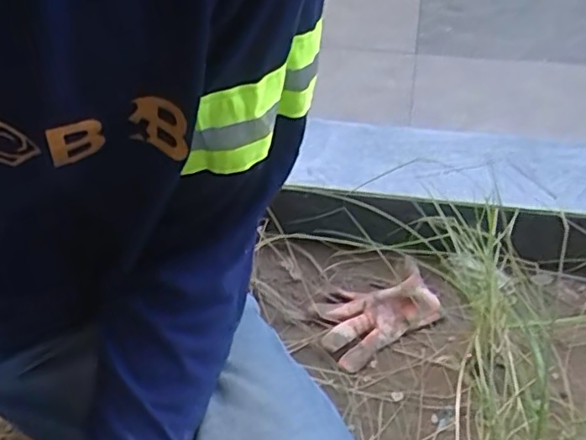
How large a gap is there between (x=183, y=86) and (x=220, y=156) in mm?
54

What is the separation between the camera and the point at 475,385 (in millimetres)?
708

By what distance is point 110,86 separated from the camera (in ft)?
0.804

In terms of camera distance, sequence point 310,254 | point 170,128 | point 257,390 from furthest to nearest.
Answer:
1. point 310,254
2. point 257,390
3. point 170,128

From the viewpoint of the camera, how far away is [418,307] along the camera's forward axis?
31.19 inches

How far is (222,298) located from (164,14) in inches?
7.85

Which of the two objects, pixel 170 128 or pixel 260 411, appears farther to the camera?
pixel 260 411

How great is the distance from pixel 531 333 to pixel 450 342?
3.85 inches

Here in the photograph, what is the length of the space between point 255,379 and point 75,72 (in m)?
0.256

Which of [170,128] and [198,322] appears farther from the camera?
[198,322]

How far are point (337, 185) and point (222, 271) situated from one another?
47.9 cm

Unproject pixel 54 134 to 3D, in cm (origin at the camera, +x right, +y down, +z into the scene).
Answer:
(-10.0, -3.6, 25.4)

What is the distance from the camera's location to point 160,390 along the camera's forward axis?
0.365 meters

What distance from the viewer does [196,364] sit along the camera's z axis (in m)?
0.373

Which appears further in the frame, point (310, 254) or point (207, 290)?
point (310, 254)

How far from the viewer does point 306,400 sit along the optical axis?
1.409ft

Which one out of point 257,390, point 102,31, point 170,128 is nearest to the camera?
point 102,31

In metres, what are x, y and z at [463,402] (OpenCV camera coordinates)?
(0.198, 0.212, 0.702)

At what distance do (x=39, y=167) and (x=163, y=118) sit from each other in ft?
0.200

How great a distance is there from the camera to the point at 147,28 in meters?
0.229

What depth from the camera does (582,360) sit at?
744 mm

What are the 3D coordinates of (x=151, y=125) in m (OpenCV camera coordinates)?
(-0.066, -0.044, 0.281)

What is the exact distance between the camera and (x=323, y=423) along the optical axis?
0.417 m
